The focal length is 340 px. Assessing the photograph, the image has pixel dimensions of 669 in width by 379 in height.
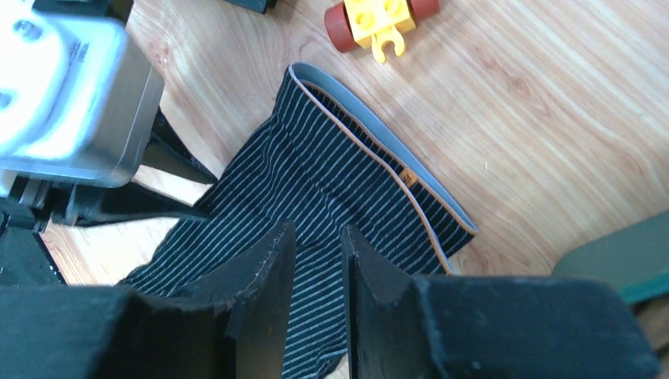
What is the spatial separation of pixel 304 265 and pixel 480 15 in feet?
0.614

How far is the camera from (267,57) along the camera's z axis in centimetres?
24.2

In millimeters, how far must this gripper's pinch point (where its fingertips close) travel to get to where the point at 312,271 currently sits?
94

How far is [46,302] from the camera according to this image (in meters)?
0.033

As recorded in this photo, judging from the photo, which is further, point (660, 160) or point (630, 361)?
point (660, 160)

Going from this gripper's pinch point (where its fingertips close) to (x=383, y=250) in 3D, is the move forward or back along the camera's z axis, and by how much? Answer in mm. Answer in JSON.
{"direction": "forward", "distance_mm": 61}

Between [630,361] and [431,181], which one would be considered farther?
[431,181]

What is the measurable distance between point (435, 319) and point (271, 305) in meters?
0.075

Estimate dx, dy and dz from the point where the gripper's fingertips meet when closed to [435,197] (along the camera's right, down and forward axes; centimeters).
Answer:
(6.6, -1.2, 4.6)

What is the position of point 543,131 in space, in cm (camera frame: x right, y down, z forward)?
(11.3, -3.0, 17.8)

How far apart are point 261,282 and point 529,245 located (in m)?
0.164

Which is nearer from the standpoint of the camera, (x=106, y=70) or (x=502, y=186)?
(x=106, y=70)

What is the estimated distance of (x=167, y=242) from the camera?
0.883ft

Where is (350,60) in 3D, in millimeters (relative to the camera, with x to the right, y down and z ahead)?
(13, -82, 217)

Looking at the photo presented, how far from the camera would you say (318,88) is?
0.213m

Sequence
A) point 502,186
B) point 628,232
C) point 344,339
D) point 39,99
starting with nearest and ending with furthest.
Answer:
point 39,99
point 628,232
point 502,186
point 344,339

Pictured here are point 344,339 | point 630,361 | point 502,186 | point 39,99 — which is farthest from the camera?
point 344,339

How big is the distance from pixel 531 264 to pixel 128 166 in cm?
19.9

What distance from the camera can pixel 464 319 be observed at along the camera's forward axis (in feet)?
0.103

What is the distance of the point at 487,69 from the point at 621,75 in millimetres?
60

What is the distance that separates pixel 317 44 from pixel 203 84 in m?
0.102

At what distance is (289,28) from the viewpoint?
0.764ft

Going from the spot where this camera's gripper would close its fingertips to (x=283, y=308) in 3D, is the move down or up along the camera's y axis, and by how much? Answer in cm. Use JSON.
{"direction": "down", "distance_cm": 2.4}

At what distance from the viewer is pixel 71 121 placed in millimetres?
83

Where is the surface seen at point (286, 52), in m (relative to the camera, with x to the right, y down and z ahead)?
(-0.031, -0.094, 0.235)

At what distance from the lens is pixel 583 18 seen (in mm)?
167

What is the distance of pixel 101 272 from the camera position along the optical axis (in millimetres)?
345
